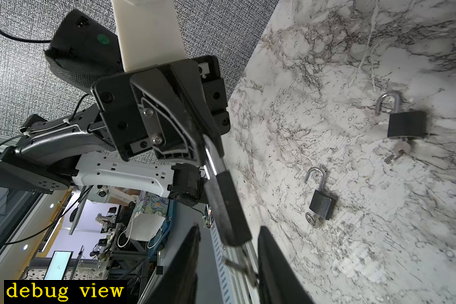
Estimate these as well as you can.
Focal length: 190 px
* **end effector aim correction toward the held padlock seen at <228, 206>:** 0.0 centimeters right; 2.3 centimeters up
